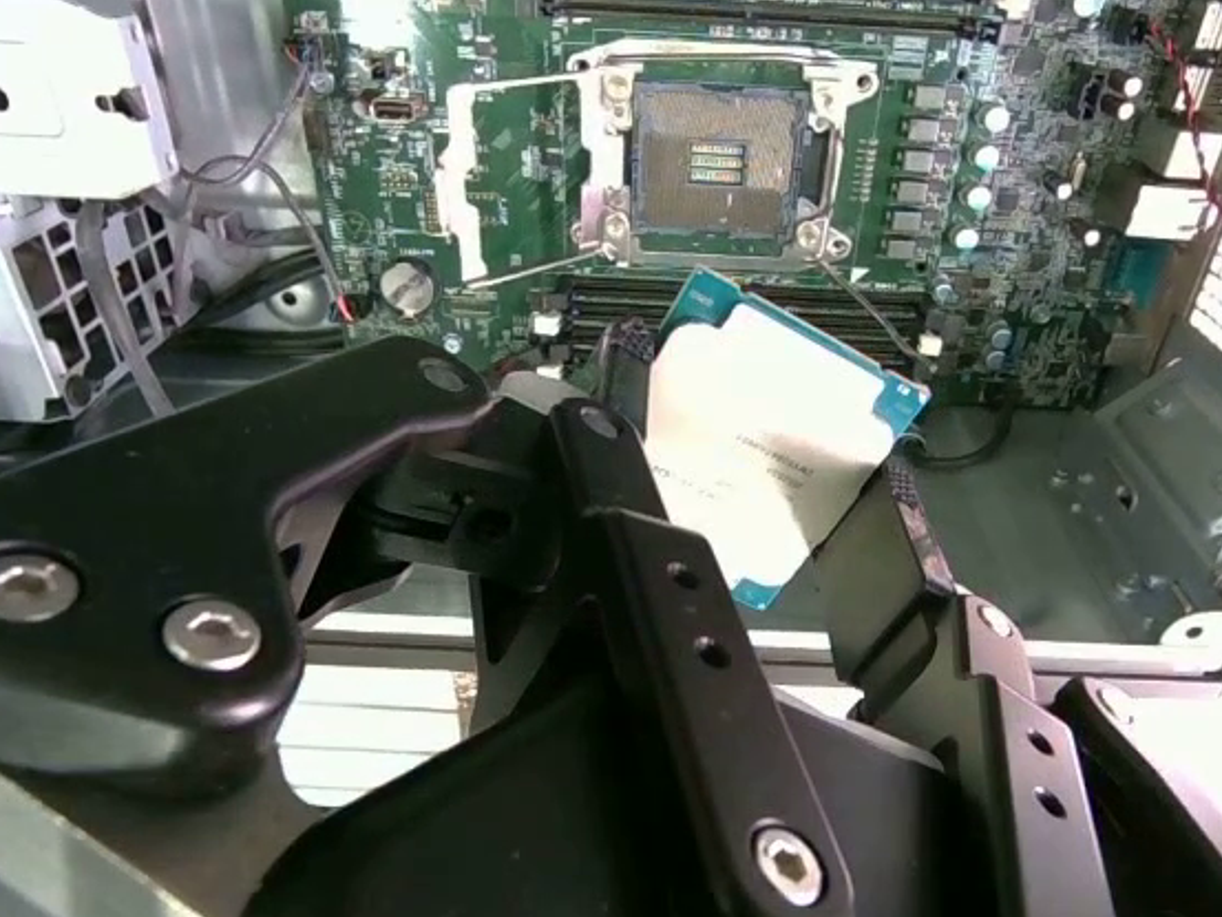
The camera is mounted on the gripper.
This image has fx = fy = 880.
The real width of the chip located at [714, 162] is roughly 0.06 meters.
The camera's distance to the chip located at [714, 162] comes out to 0.30 meters.
